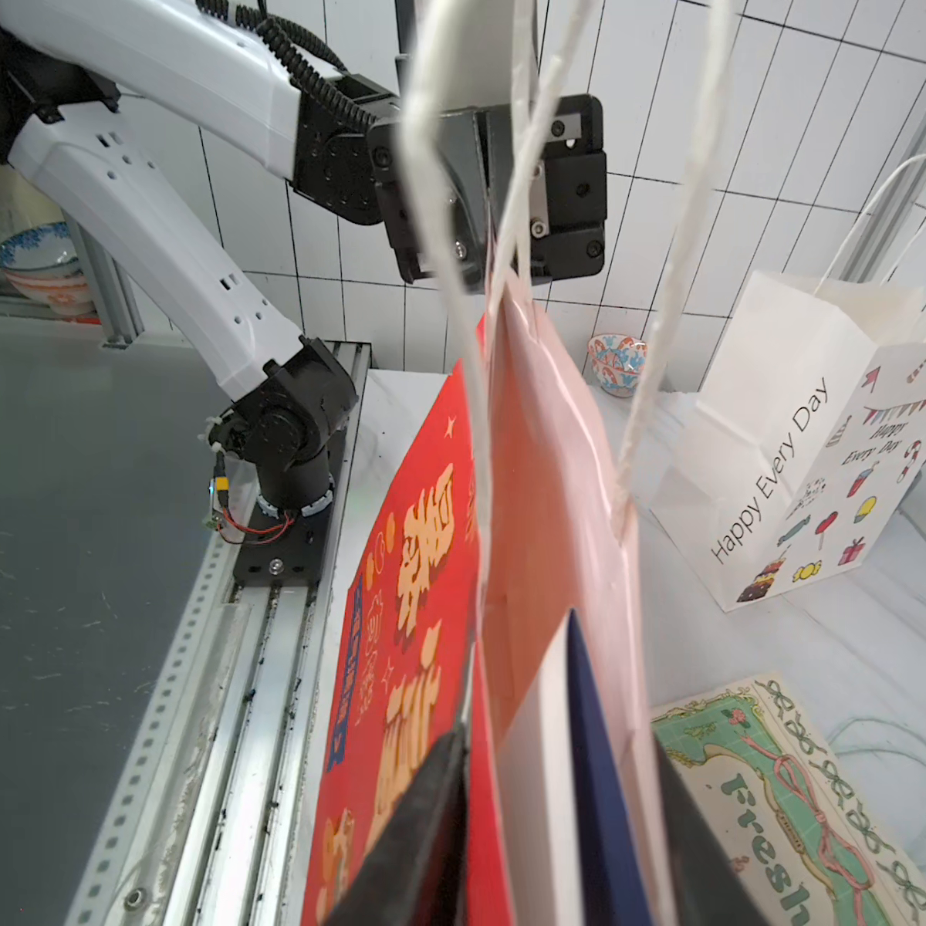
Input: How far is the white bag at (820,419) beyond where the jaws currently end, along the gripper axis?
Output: 310 millimetres along the approach axis.
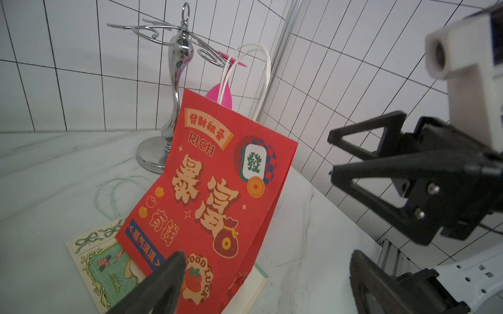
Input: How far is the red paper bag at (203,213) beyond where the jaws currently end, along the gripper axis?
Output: 128 millimetres along the approach axis.
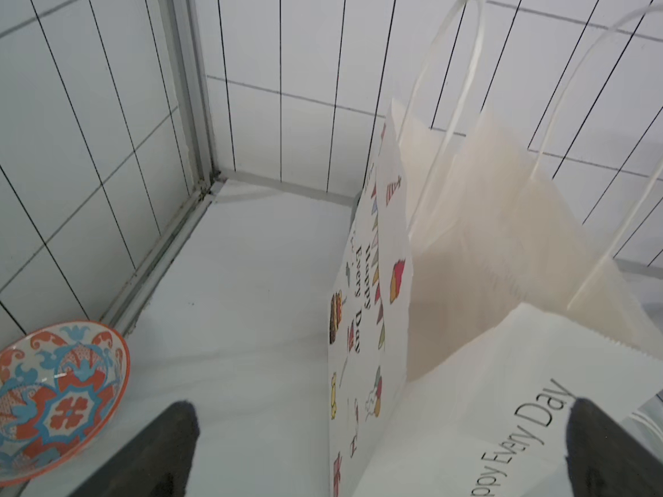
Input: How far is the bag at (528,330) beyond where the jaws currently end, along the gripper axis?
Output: 52 millimetres along the approach axis.
